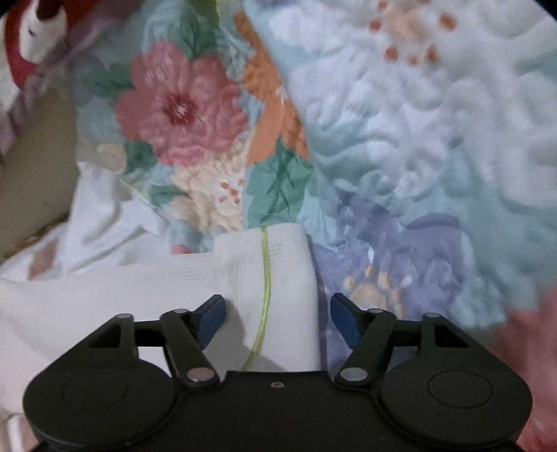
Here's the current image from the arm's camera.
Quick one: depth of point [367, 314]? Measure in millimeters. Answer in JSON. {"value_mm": 94}
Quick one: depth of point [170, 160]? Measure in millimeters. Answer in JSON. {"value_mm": 279}
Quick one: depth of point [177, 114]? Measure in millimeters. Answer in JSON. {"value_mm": 252}
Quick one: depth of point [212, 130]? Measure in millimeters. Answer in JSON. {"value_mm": 251}
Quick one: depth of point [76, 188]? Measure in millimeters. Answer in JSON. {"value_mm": 301}
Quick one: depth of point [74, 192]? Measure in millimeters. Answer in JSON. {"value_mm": 303}
